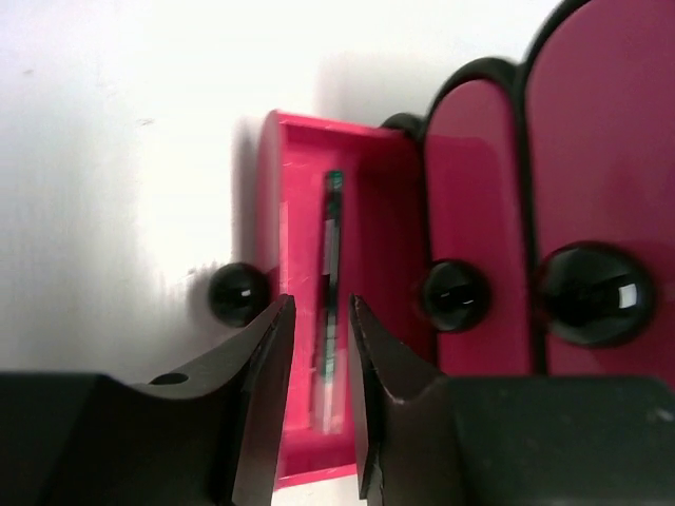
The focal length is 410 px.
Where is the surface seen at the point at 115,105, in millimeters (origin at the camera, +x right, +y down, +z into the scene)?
(-110, -76, 203)

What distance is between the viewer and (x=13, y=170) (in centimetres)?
18.3

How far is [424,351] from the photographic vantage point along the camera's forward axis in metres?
0.239

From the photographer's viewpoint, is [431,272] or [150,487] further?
[431,272]

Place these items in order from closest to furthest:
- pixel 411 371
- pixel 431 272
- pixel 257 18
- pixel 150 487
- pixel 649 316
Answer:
pixel 150 487
pixel 411 371
pixel 649 316
pixel 431 272
pixel 257 18

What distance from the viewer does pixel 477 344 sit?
173 mm

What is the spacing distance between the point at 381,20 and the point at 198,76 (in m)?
0.134

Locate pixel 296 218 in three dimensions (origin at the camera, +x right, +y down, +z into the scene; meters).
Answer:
(-0.023, -0.022, 0.229)

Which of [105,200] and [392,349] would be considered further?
[105,200]

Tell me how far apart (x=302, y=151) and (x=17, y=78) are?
0.134 m

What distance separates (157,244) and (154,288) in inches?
0.87

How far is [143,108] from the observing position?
0.684ft

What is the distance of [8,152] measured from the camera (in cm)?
18.3

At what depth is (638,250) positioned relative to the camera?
0.374 ft

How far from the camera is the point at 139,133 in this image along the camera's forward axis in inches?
8.15

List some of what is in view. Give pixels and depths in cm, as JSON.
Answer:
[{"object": "thin green pen", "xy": [332, 285], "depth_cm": 23.0}]

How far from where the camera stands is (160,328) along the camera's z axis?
0.670 feet
